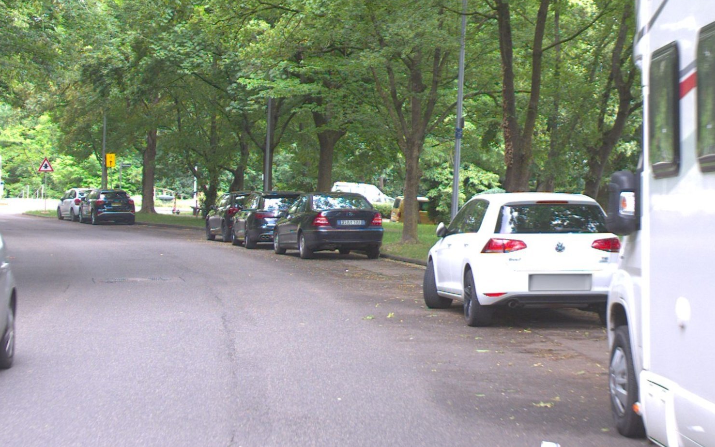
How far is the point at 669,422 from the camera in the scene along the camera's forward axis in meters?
8.17

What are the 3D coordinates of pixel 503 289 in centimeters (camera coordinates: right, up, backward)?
(155, -70, -1763)

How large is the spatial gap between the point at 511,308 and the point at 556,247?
99 cm

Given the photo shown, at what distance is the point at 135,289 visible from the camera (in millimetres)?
24779

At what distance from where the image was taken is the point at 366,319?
19.1 metres

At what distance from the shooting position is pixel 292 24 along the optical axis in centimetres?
4084

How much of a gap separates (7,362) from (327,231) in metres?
20.3

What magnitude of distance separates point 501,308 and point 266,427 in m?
7.71

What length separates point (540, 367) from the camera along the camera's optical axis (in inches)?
556

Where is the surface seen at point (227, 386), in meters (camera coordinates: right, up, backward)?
(-0.98, -1.22, -12.59)

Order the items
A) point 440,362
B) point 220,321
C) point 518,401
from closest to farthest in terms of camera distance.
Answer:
1. point 518,401
2. point 440,362
3. point 220,321

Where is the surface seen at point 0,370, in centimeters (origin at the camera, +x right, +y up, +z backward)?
(-291, -119, -1359)

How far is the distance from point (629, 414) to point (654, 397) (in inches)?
64.1

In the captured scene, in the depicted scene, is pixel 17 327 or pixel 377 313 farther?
pixel 377 313

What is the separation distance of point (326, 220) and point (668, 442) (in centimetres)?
2629

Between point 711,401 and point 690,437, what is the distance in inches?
17.6

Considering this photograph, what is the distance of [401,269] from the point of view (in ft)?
98.4

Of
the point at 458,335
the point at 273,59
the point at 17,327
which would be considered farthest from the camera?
the point at 273,59

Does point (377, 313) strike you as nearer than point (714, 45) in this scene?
No

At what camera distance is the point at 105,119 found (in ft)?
252

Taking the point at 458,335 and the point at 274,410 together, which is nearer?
the point at 274,410

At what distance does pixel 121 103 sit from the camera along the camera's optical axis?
75.4 metres

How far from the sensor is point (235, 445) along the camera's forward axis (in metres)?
9.72
